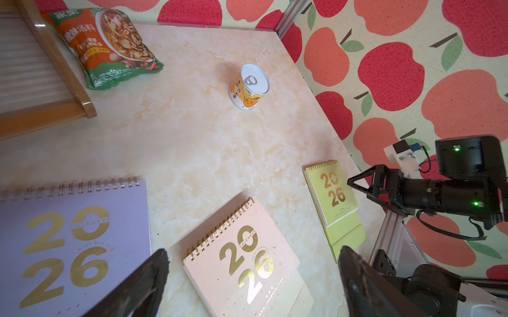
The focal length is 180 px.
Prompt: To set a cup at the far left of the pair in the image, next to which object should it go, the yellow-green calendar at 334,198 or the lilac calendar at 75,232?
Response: The lilac calendar.

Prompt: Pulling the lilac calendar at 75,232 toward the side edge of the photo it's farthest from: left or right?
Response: Right.

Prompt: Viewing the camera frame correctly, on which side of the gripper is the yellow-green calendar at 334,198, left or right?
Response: Right.

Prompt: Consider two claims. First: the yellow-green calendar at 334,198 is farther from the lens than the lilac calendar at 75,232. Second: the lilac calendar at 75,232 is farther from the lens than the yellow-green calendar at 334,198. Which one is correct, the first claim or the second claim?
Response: The first claim.

